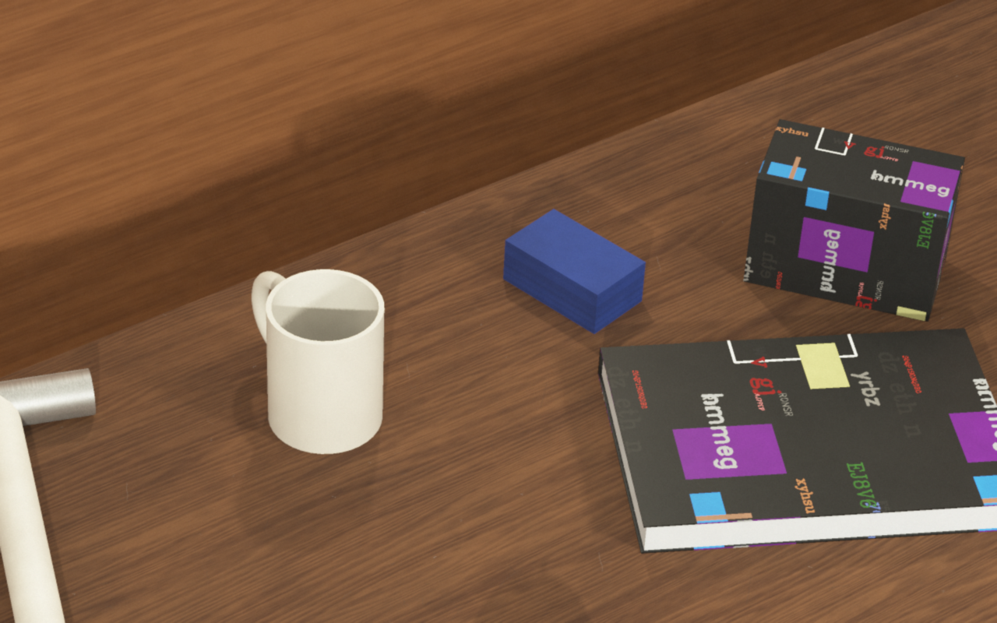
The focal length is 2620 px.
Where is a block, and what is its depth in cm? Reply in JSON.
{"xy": [574, 271], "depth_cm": 157.7}
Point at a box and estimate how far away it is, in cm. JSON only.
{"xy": [853, 219], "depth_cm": 157.0}
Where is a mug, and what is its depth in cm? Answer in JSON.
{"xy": [322, 375], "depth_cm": 145.1}
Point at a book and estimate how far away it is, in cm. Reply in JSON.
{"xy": [803, 438], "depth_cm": 148.4}
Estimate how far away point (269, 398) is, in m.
1.491
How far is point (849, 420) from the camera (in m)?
1.498
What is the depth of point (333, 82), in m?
1.920
